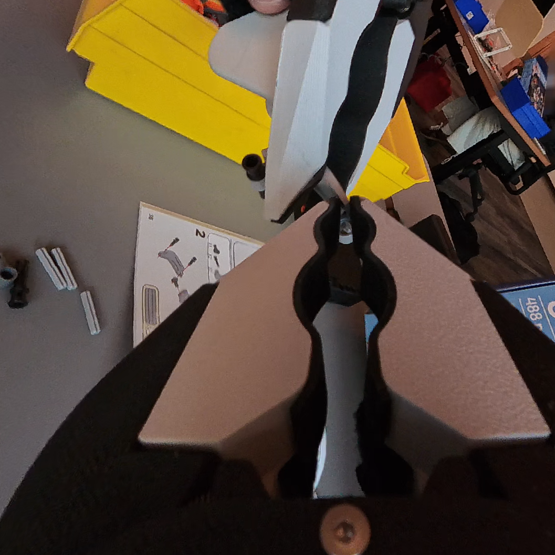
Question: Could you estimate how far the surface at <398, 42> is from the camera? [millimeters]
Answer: Roughly 165 millimeters.

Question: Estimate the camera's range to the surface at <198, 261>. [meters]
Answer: Maybe 0.306 meters.

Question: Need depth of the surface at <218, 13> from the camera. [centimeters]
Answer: That's 38.3 centimeters.

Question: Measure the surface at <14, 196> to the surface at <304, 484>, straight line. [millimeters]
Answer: I get 234 millimeters.

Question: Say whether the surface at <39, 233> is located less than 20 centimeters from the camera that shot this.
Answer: No.

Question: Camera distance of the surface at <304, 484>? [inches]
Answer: Close to 10.9 inches.

